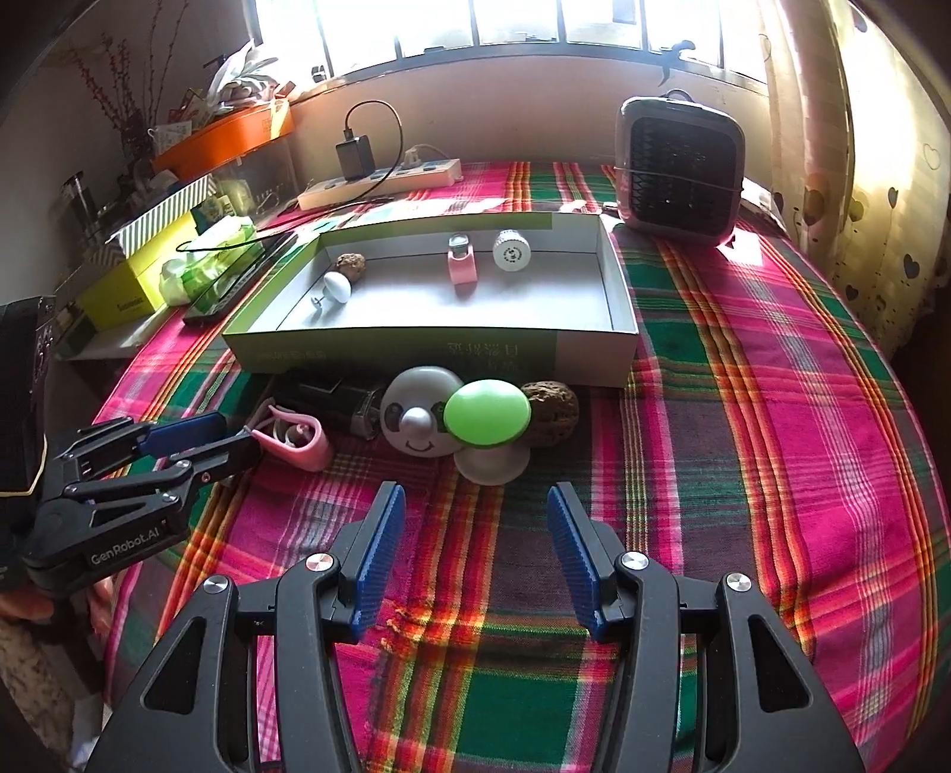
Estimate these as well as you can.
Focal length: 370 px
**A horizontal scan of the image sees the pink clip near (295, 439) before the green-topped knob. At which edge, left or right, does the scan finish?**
right

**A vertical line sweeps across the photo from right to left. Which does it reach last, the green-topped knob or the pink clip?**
the pink clip

